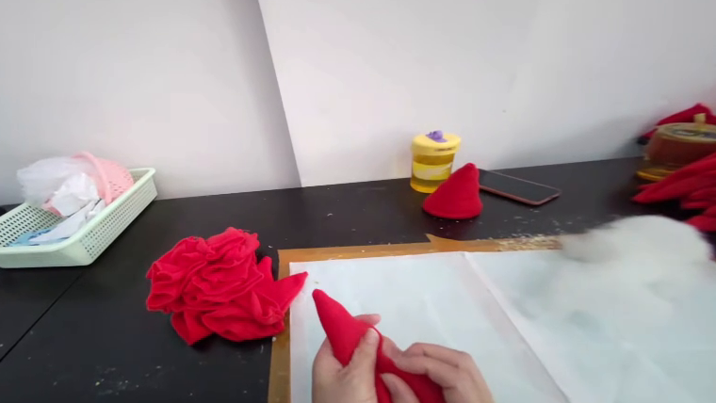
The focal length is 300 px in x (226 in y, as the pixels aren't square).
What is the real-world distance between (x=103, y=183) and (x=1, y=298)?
33.1cm

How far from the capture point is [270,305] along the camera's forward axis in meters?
0.365

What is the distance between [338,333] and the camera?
279mm

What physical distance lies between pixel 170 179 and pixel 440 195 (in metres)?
0.633

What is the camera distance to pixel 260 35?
469 mm

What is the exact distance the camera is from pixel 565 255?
0.488 m

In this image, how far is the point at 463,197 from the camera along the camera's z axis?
0.573 meters

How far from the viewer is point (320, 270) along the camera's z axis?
47.4 centimetres

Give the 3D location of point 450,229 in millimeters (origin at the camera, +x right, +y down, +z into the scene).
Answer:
(148, 62, 581)

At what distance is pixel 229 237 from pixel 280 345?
18.5 centimetres

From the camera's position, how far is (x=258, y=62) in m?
0.504

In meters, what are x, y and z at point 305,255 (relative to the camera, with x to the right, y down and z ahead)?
(-0.090, 0.121, 0.503)

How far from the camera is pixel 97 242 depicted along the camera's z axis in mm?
467

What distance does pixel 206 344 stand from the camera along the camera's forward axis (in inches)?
14.07

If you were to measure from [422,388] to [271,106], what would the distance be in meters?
0.583

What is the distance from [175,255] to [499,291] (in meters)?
0.432

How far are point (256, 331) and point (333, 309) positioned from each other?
5.59 inches

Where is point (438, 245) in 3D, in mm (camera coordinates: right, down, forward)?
(120, 93, 539)

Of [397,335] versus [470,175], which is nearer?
[397,335]
